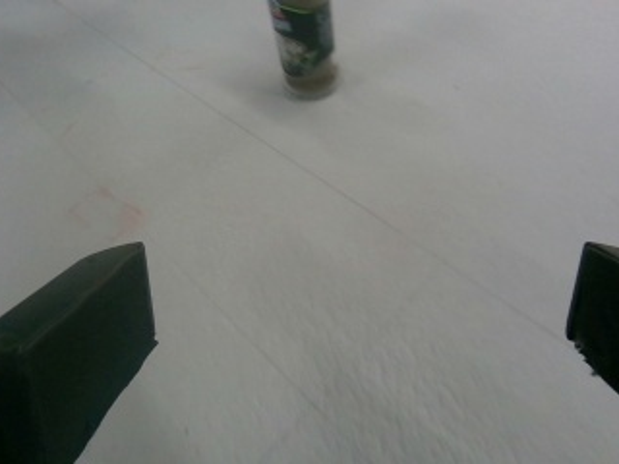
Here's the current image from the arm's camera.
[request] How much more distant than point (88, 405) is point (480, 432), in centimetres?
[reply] 9.6
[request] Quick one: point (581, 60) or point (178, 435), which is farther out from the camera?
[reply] point (581, 60)
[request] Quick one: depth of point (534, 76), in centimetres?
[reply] 27.4
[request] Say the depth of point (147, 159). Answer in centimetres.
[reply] 27.9
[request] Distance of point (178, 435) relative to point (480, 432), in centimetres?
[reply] 12.4
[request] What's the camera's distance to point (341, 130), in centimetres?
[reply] 27.0
